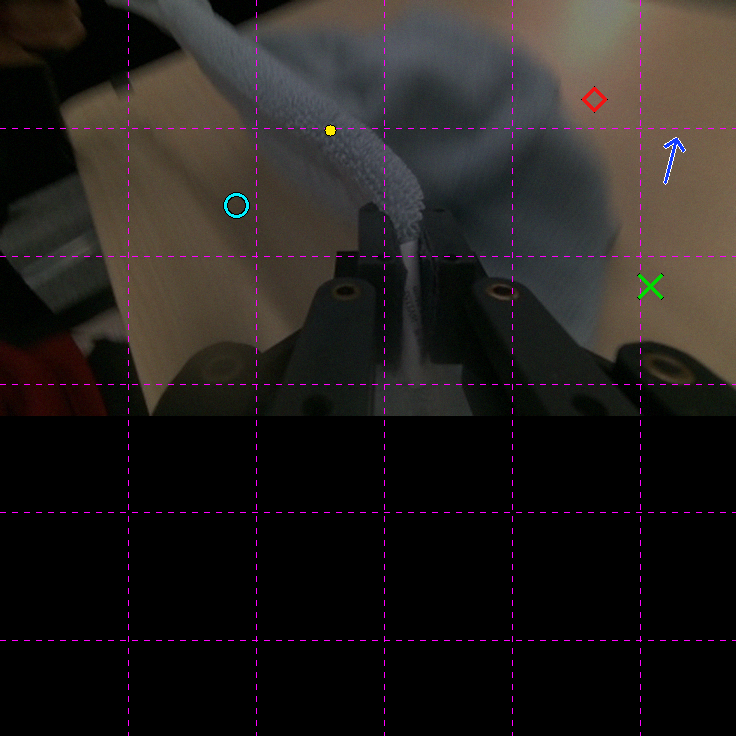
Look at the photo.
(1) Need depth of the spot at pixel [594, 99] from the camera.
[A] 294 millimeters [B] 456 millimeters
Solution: [A] 294 millimeters
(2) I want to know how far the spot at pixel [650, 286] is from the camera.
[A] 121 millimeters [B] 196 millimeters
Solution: [B] 196 millimeters
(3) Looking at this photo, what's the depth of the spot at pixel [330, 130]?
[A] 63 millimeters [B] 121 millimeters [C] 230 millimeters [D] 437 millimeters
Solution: [B] 121 millimeters
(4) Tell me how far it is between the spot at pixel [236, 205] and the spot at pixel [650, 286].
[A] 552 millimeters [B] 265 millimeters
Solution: [B] 265 millimeters
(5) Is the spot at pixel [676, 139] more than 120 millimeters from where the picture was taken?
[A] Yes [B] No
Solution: [A] Yes
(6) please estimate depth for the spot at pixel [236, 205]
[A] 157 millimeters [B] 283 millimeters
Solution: [B] 283 millimeters
